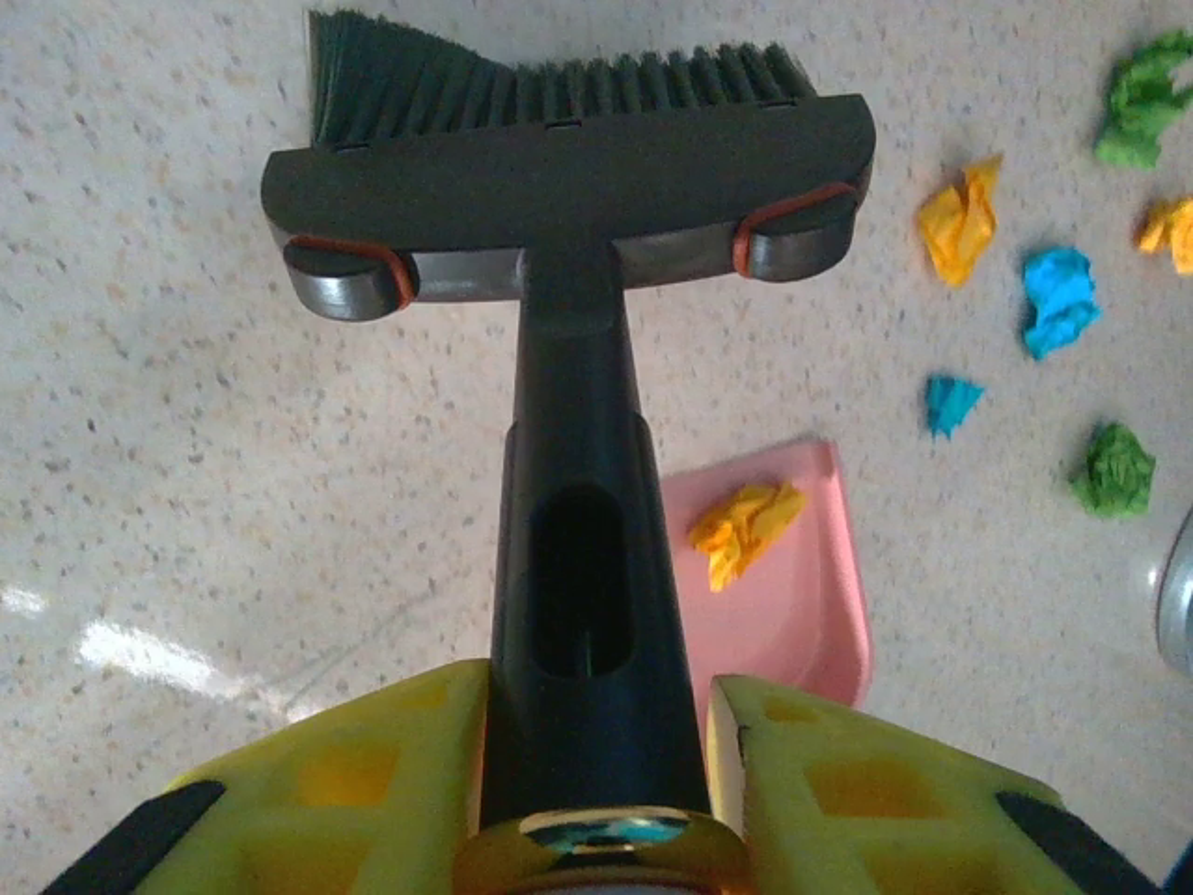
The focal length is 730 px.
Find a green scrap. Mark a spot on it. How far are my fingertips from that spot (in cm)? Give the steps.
Where the fingertips would meet: at (606, 713), depth ~ 9.3 cm
Green scrap: at (1111, 485), depth ~ 39.8 cm
Ahead = object depth - fingertip depth = 39.8 - 9.3 = 30.5 cm
Right of the fingertips ~ 28.4 cm
Down from the fingertips ~ -1.2 cm
Total distance = sqrt(ahead**2 + right**2 + down**2) = sqrt(30.5**2 + 28.4**2 + (-1.2)**2) = 41.7 cm
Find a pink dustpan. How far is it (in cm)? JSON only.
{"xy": [789, 623], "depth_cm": 35.5}
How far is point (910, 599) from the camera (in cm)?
39.1
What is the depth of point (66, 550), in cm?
21.4
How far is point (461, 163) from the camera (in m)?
0.162
